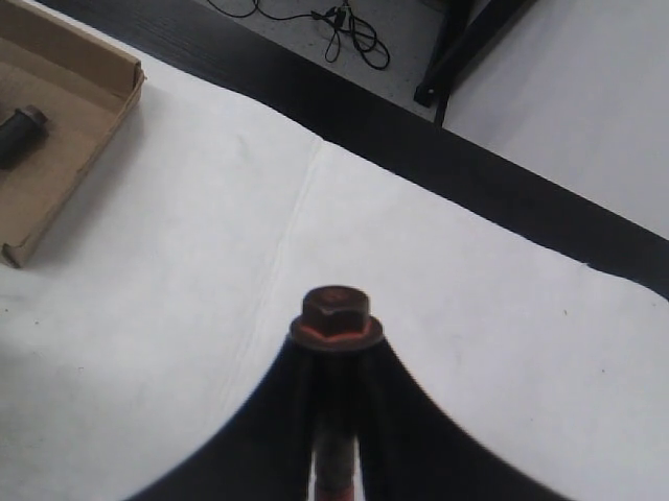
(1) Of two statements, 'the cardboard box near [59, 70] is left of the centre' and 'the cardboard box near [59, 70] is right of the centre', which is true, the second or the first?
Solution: The first
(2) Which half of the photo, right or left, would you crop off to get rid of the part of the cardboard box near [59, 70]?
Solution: Left
